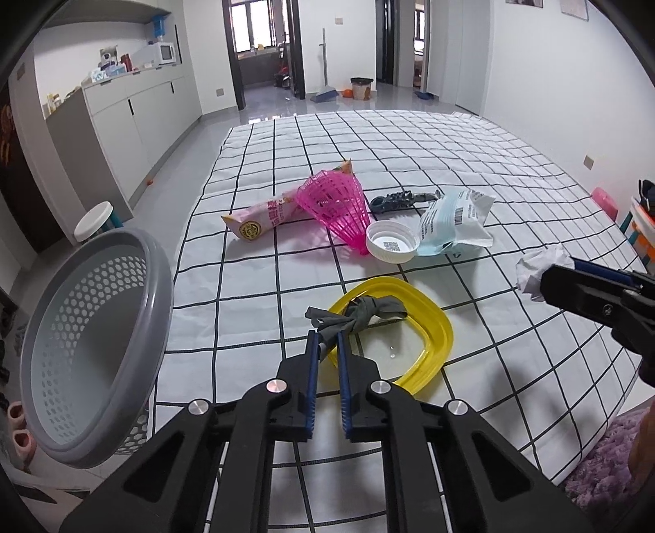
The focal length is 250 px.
From the viewpoint of this photo, the glossy grey floor at (286, 102) is 248.1 centimeters away.
From the viewpoint of this photo, the knotted grey rag at (360, 317) is 13.7 centimeters away.
From the viewpoint of this photo, the yellow lid at (433, 328) is 15.1 centimeters away.
From the viewpoint of this photo, pixel (234, 419) is 6.8 centimeters away.
From the viewpoint of this photo, pixel (335, 412) is 12.5 centimeters away.
From the viewpoint of this photo, pixel (403, 94) is 281.6 centimeters away.
